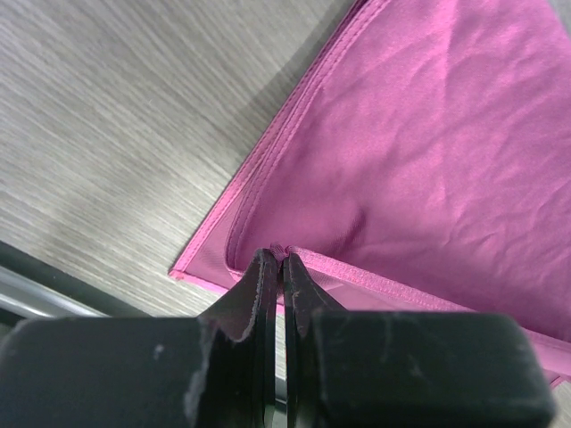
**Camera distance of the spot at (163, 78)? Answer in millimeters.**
About 160 millimeters.

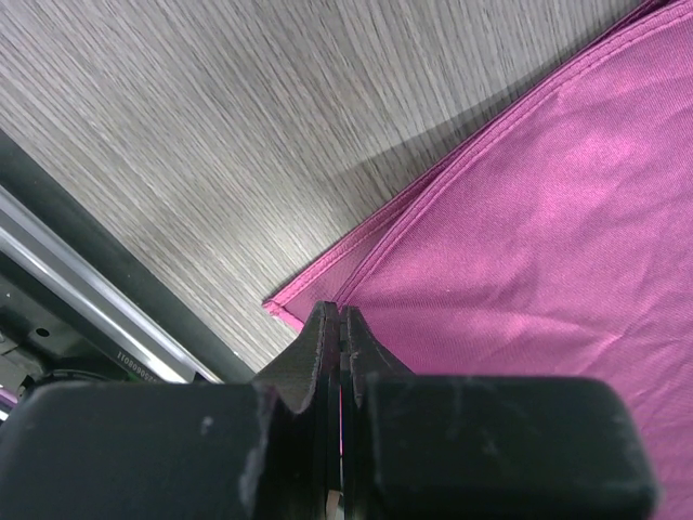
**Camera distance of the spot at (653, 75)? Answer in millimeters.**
About 159 millimeters.

